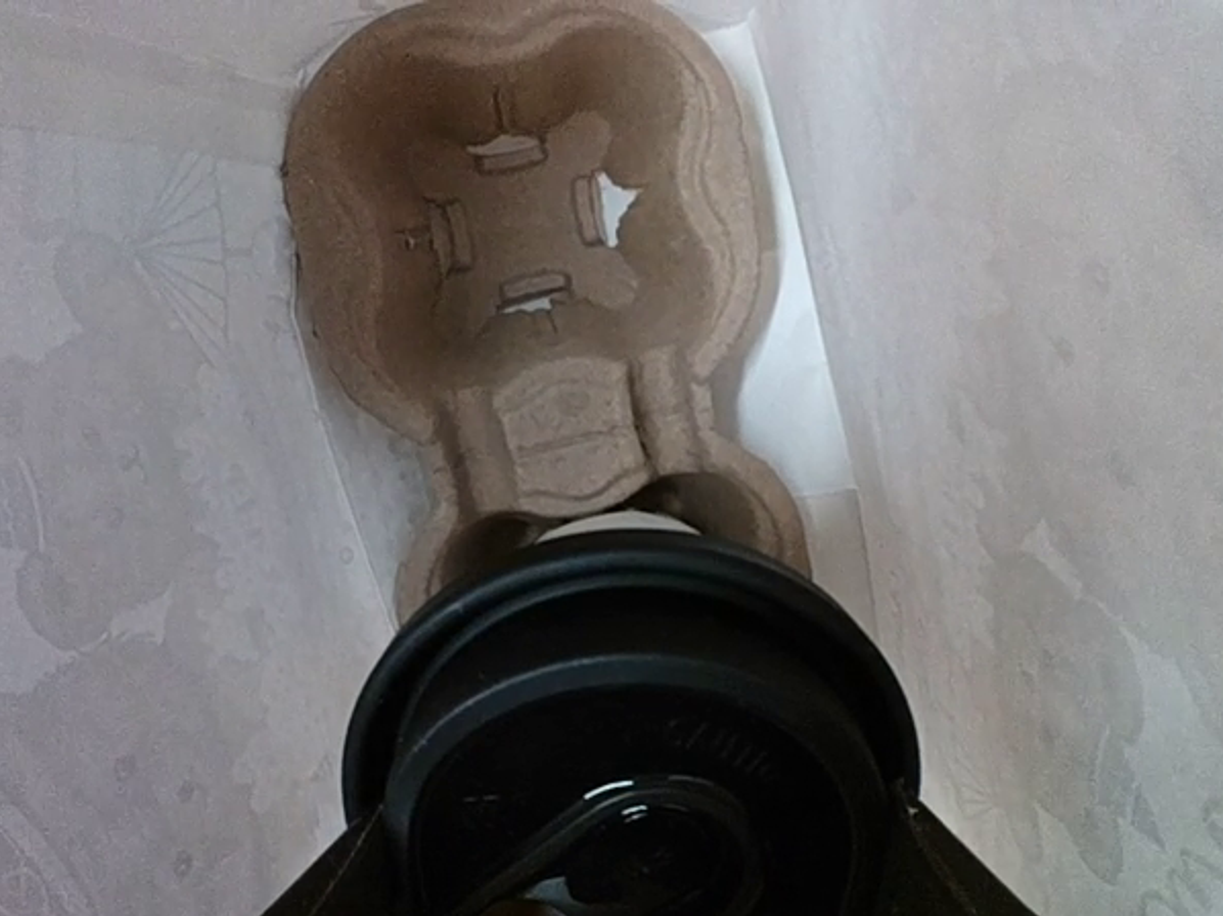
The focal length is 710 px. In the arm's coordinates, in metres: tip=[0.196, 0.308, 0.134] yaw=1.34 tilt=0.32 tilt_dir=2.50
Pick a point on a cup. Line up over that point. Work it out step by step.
Cup: at (630, 694)
Going straight down, the gripper lands at: (639, 843)
Offset right in the picture ≈ -0.003 m
Offset up in the picture ≈ 0.033 m
Picture right, in the arm's axes = (cos(yaw), sin(yaw)) = (cos(1.34), sin(1.34)) = (0.229, 0.973)
Picture up, in the arm's axes = (-sin(yaw), cos(yaw)) = (-0.973, 0.229)
Move = offset right × picture right + offset up × picture up = -0.003 × (0.229, 0.973) + 0.033 × (-0.973, 0.229) = (-0.033, 0.005) m
Target = tip + move = (0.196, 0.308) + (-0.033, 0.005) = (0.163, 0.313) m
Distance to move = √((-0.033)² + 0.005²) = 0.033 m
Lined up before the move (within 0.02 m)? 0.033 ≥ 0.02, so no
